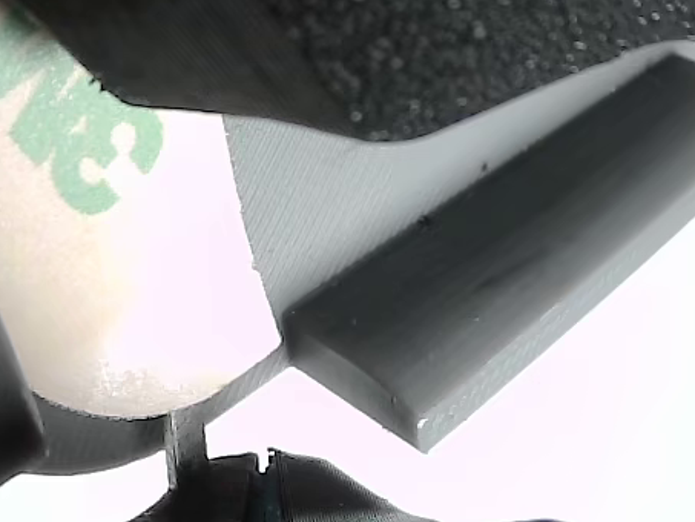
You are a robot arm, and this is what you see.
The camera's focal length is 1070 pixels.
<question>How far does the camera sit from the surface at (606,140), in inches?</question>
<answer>5.8 inches</answer>
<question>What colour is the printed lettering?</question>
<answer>The lettering is green.</answer>
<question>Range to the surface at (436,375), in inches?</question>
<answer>4.5 inches</answer>
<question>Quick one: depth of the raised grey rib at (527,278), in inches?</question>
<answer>5.0 inches</answer>
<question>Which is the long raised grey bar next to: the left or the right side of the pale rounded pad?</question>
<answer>The right side of the pad</answer>
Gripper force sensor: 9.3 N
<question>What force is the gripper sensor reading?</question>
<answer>The gripper force sensor reads 9.3 N.</answer>
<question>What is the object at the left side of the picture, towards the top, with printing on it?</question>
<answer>It is a pale, rounded sticker or adhesive pad with 3M printed on it.</answer>
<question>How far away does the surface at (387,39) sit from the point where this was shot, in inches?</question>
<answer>2.4 inches</answer>
